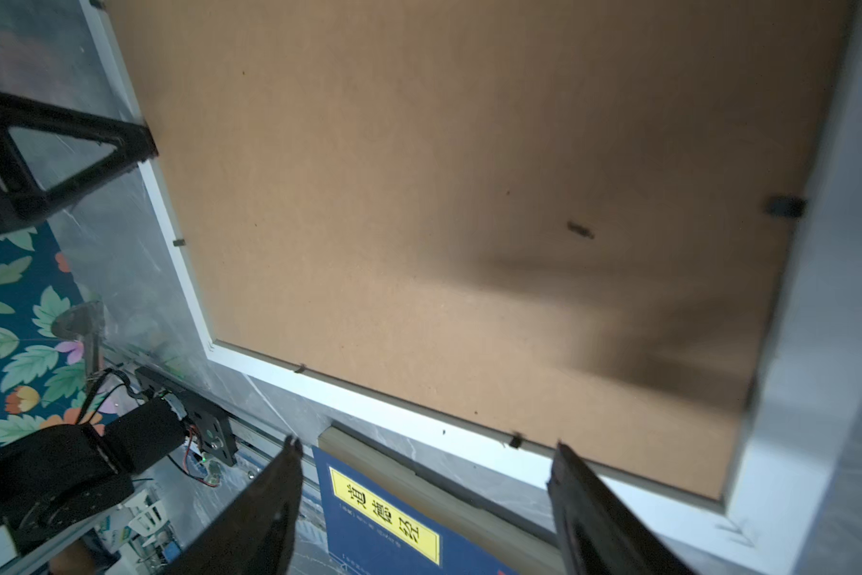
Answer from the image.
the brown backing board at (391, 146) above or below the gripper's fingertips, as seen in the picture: Above.
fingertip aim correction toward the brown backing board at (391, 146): Left 1 cm, up 7 cm.
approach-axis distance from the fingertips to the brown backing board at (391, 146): 7 cm.
